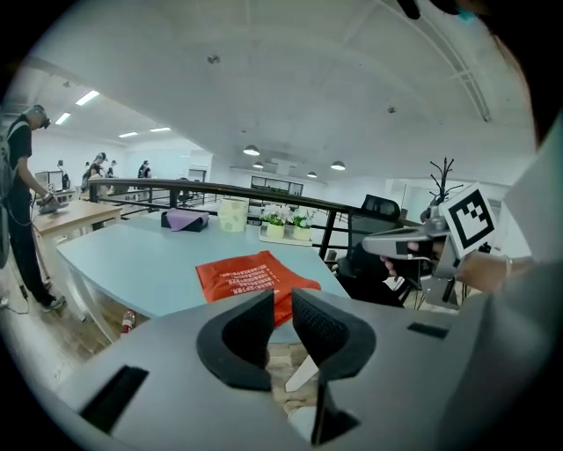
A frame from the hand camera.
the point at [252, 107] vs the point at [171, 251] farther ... The point at [252, 107].
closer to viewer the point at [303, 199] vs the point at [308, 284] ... The point at [308, 284].
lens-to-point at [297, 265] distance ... 0.52 meters.
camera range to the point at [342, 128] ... 3.01 meters.
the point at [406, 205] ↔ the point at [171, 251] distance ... 5.68 meters.
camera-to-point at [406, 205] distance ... 3.57 meters.
